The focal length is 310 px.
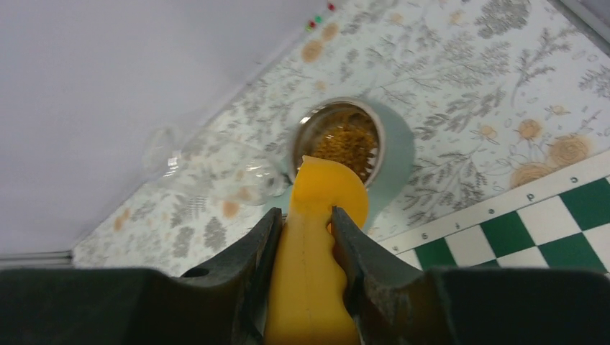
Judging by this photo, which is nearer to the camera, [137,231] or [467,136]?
[467,136]

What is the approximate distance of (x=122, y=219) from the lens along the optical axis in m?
0.735

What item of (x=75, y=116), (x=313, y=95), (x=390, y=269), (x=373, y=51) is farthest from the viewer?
(x=75, y=116)

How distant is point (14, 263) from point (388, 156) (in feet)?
3.247

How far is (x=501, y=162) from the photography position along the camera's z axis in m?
0.324

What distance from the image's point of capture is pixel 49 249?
2.776 feet

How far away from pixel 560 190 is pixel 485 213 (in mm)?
68

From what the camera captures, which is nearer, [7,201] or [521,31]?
[521,31]

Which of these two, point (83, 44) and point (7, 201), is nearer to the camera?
point (83, 44)

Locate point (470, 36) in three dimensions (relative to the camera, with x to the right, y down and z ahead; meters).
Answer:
(0.192, -0.165, 0.364)

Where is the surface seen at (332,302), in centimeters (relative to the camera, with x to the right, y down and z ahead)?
(0.6, 3.2, 7.8)

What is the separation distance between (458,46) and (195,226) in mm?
510

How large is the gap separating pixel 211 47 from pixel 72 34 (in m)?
0.182

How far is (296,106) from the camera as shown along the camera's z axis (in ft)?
1.627

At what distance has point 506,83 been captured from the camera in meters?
0.334

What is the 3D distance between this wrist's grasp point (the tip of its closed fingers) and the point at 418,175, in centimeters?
25.8

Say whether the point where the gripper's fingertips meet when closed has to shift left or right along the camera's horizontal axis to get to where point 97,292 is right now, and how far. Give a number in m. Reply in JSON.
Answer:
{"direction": "left", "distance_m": 0.021}

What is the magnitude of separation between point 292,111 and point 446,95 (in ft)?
0.753

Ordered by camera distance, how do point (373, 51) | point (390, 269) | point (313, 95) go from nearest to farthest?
point (390, 269) < point (373, 51) < point (313, 95)

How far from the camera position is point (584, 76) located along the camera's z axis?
11.74 inches

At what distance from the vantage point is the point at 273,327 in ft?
0.234

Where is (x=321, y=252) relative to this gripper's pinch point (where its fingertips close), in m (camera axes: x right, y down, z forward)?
(0.005, 0.007, -0.045)

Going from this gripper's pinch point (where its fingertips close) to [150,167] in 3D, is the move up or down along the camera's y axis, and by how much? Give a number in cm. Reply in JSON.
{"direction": "up", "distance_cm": 2.7}

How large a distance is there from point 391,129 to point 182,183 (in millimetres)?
429

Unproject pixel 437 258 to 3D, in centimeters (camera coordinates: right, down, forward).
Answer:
(14.3, 9.1, 34.0)

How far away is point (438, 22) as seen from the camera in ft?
1.277

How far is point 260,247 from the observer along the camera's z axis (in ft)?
0.309
